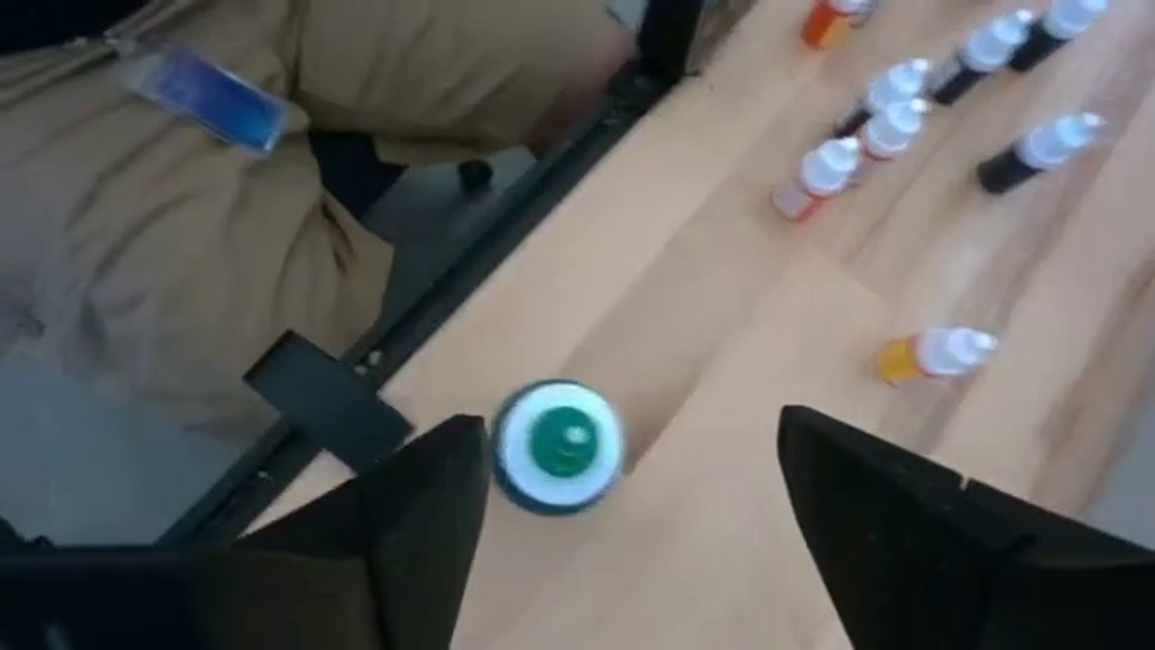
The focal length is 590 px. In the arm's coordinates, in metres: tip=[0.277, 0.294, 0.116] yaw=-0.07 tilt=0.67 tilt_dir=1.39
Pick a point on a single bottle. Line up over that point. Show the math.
Single bottle: at (558, 445)
Spot straight below the gripper: (619, 441)
Gap right in the picture ≈ -0.014 m
Gap up in the picture ≈ -0.001 m
Picture right, in the arm's axes = (cos(yaw), sin(yaw)) = (cos(-0.07), sin(-0.07)) = (0.998, -0.070)
Picture up, in the arm's axes = (-sin(yaw), cos(yaw)) = (0.070, 0.998)
Move = gap right × picture right + gap up × picture up = -0.014 × (0.998, -0.070) + (-0.001) × (0.070, 0.998) = (-0.014, 0.000) m
New position = tip + move = (0.277, 0.294) + (-0.014, 0.000) = (0.263, 0.294) m
Distance to move = √((-0.014)² + 0.000²) = 0.014 m
Already lined up (within 0.02 m)? 0.014 < 0.02, so yes
